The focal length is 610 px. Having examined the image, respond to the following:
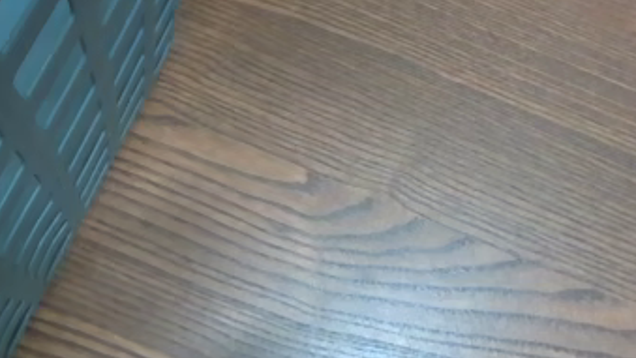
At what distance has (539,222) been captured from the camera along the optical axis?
36.3cm

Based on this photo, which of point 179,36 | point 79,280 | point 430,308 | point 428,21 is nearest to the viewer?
point 79,280

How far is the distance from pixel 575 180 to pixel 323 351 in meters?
0.19

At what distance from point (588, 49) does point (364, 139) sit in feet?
0.54

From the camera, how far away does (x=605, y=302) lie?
35.6 centimetres

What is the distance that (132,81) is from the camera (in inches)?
10.48

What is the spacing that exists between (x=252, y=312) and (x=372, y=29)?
0.19m

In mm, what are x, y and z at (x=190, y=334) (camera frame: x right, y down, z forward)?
(-67, 81, 310)

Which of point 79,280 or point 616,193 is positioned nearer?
point 79,280

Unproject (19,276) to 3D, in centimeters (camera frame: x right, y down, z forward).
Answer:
(-11.3, 3.7, 22.4)

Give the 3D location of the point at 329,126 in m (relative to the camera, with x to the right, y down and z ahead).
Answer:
(0.006, -0.030, 0.358)

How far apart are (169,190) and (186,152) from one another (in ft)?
0.08

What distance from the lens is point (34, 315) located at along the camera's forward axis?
0.30 metres

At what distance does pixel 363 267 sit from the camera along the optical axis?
33.7cm

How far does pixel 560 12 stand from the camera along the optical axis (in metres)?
0.41

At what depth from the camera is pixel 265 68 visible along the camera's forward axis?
361mm

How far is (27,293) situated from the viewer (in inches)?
9.79

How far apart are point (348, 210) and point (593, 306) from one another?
154mm

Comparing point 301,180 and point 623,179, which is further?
point 623,179

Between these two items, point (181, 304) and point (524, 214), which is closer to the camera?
point (181, 304)

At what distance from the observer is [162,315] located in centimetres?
31.0

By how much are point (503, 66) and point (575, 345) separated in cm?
17.3

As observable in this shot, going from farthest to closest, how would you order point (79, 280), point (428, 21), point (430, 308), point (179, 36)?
1. point (428, 21)
2. point (179, 36)
3. point (430, 308)
4. point (79, 280)
